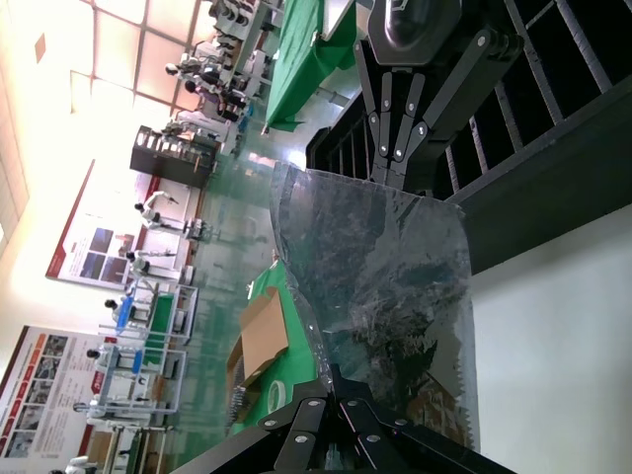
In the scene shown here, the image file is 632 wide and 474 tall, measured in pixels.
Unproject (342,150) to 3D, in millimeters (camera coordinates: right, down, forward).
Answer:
(53, -156, 716)

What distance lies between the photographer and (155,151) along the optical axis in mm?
7725

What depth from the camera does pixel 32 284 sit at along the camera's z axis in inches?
265.25

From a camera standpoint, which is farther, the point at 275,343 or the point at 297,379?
the point at 275,343

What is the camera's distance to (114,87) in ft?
24.59

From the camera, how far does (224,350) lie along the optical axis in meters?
4.49

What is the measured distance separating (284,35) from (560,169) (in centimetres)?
220.3

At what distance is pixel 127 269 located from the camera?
7390 millimetres

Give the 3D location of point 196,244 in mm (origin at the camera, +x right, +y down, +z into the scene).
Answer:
(-2411, 190, 7966)

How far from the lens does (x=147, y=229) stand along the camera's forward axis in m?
7.79

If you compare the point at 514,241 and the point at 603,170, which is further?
the point at 514,241

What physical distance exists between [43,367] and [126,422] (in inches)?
76.14

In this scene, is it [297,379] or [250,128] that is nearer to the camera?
[297,379]

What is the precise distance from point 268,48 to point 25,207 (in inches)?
207.30

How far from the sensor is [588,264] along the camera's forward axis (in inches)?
15.85

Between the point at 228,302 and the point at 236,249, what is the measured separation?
0.72 m

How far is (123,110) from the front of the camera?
25.939ft
